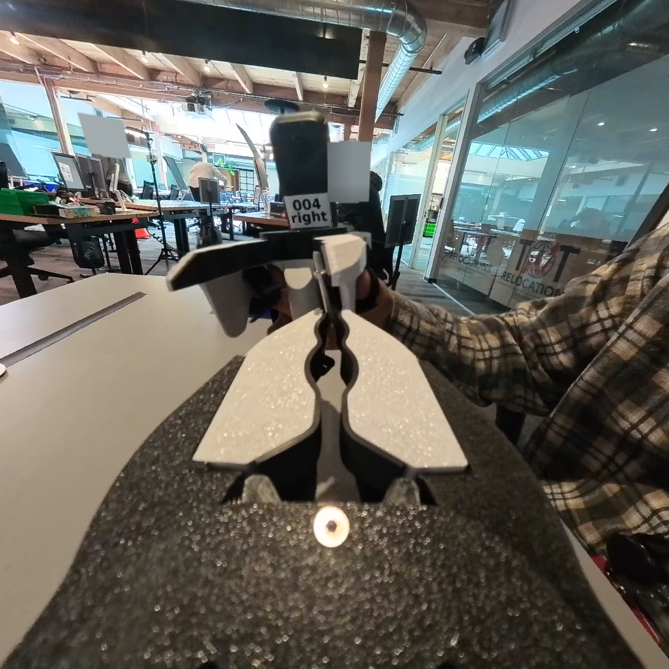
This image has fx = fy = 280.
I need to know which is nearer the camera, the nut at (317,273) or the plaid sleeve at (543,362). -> That's the nut.
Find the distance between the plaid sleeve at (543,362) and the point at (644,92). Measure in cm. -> I get 245.5cm.
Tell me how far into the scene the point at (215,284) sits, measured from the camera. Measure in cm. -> That's 16.7cm.
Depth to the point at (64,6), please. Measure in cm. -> Approximately 320.1cm.
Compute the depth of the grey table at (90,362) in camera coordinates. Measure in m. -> The depth is 0.366m.
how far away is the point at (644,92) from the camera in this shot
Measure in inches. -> Close to 63.7in.
